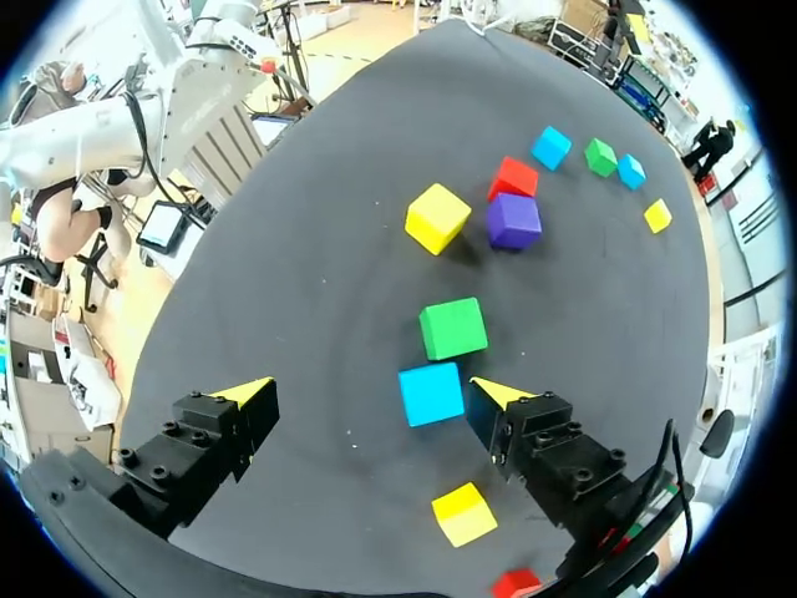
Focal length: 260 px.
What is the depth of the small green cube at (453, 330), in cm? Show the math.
Real span ≈ 2.9 cm
Edges: (447, 303), (459, 355)
Apparent span = √((459 − 447)² + (355 − 303)²) = 53 px
Distance from the camera = focal length × real span ÷ apparent span = 260 × 2.9 ÷ 53 = 14.2 cm
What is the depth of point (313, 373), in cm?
16.2
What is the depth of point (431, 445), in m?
0.147
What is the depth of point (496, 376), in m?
0.159
